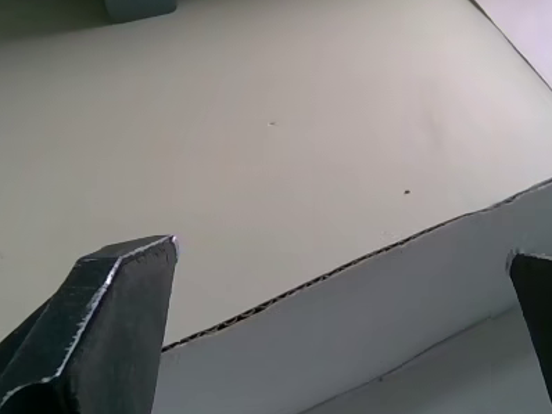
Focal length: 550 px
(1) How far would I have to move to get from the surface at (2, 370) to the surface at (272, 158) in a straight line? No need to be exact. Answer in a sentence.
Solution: The surface at (272, 158) lies at a distance from the surface at (2, 370) of about 217 mm.
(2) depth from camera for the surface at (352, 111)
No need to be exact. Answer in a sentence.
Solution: The surface at (352, 111) has a depth from the camera of 294 mm.
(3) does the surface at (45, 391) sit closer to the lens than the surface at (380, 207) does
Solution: Yes.
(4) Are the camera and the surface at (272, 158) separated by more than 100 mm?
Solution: Yes.
